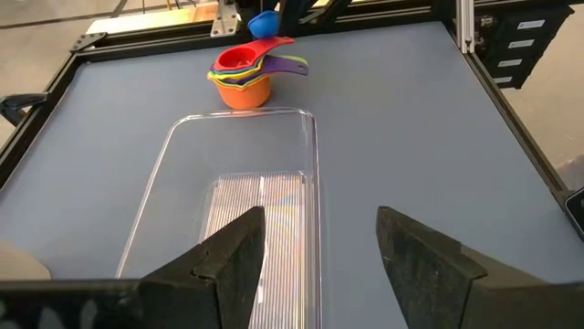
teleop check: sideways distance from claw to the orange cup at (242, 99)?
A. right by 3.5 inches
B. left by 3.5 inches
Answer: B.
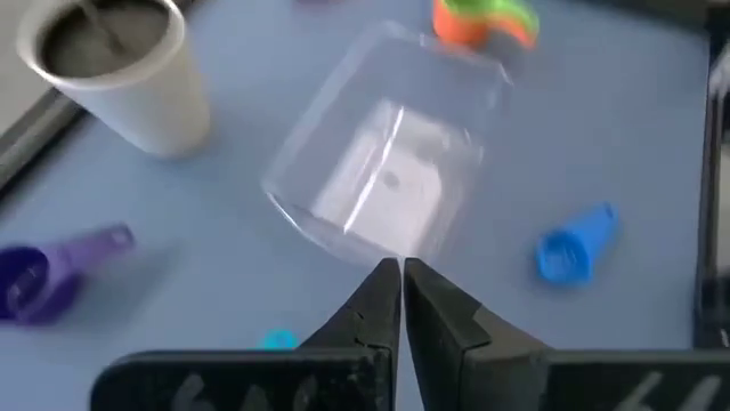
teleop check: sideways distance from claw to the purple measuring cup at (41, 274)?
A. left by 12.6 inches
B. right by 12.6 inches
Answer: A.
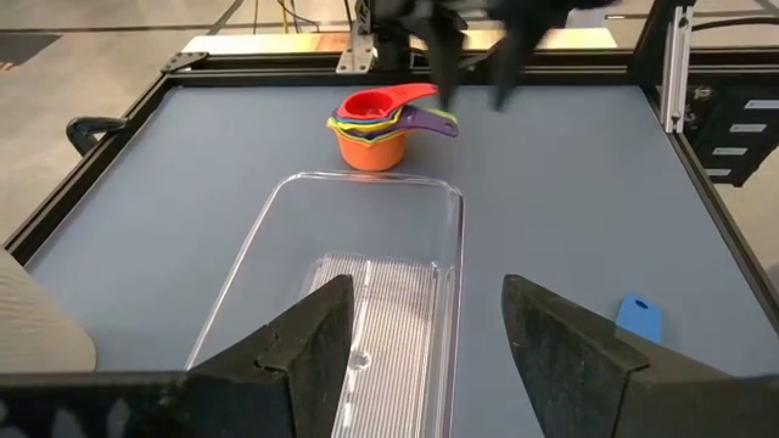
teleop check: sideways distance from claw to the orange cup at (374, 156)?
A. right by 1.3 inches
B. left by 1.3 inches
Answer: B.
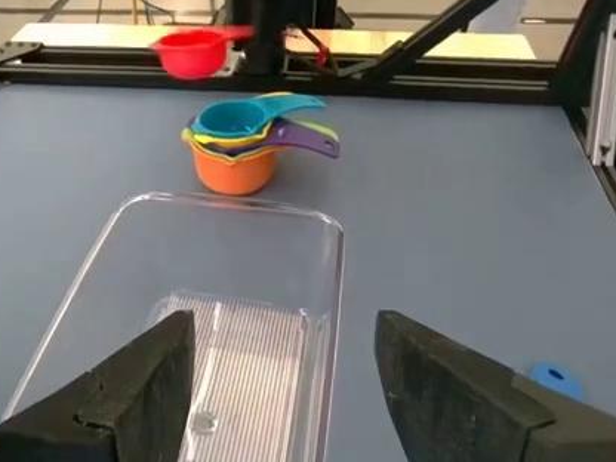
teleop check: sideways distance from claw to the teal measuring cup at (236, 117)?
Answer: Left by 0.7 inches
